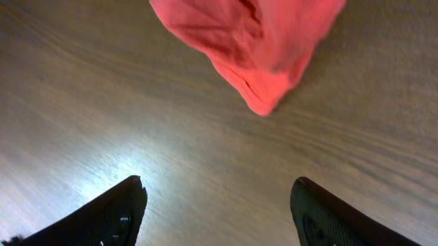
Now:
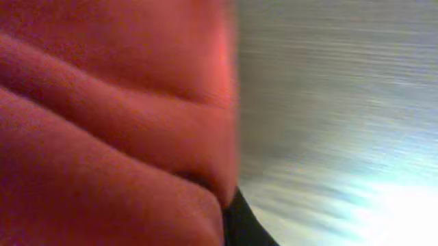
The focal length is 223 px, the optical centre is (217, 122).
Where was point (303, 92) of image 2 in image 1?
[423, 90]
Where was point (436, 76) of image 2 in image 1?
out of view
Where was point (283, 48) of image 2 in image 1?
[415, 55]
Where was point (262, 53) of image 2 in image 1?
[396, 56]
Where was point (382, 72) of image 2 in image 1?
out of view
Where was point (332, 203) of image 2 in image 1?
[426, 179]
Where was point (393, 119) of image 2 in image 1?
out of view
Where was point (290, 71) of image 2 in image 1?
[416, 73]
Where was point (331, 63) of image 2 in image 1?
out of view
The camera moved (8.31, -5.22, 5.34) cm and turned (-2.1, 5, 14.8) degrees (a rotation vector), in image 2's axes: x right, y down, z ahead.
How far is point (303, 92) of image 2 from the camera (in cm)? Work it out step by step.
In image 1: (423, 90)
Lens distortion: small
With the camera's turn undone = (423, 90) rotated by (2.1, -5, -14.8) degrees = (377, 38)
Shift in x = 377 − 303 = 74 px
Pixels from centre = 377 − 217 = 160 px
Depth = (focal length × move right − pixels from centre × move ahead) ÷ shift = (223 × 8.31 − 160 × 5.34) ÷ 74 = (1853.13 − 854.4) ÷ 74 = 998.73 ÷ 74 = 13.5 cm
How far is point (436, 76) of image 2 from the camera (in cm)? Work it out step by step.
In image 1: out of view, so can't triangulate
Depth by eye ≈ 11.2 cm
